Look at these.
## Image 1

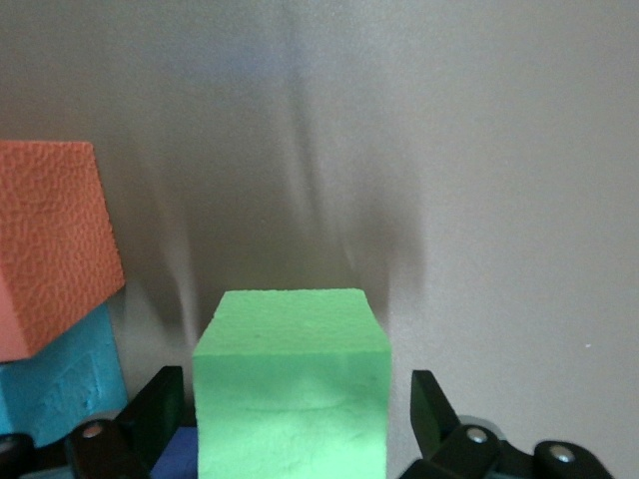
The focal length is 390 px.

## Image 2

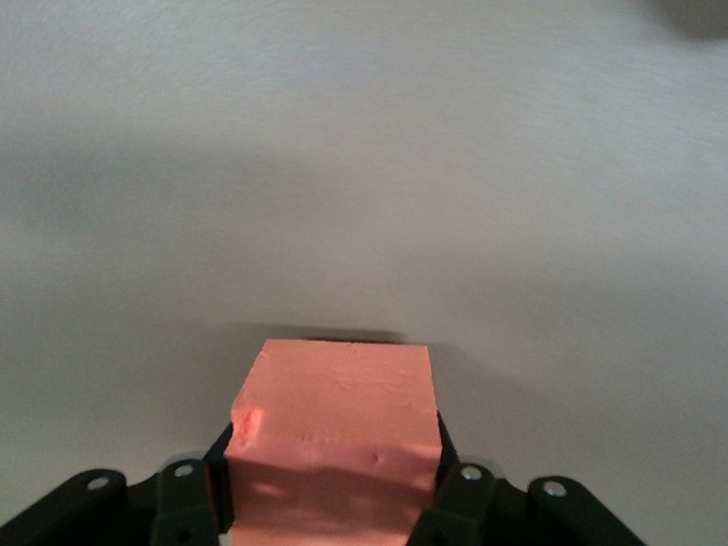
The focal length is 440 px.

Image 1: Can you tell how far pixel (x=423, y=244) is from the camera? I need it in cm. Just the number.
16.8
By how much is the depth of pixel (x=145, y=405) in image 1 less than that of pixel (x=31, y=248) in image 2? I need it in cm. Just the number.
6.6
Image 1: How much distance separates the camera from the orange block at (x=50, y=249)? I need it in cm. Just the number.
12.0
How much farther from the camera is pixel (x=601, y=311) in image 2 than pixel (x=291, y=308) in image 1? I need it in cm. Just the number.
3.2
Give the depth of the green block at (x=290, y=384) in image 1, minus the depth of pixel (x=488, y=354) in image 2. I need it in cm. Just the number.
-7.4
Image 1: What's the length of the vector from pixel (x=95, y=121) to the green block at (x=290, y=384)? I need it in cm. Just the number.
12.3
